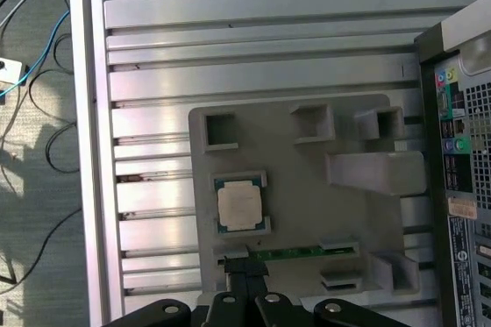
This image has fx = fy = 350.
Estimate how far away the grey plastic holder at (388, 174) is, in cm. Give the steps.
Physical span ≈ 2.8 cm
Opposite edges: (375, 152), (376, 192)
Span in pixels = √((376 − 375)² + (192 − 152)²) = 40 px
Distance = focal length × physical span / span in pixels = 350 × 2.8 / 40 = 24.5 cm
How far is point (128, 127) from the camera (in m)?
0.369
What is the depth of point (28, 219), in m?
1.166
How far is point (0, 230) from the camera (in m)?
1.163
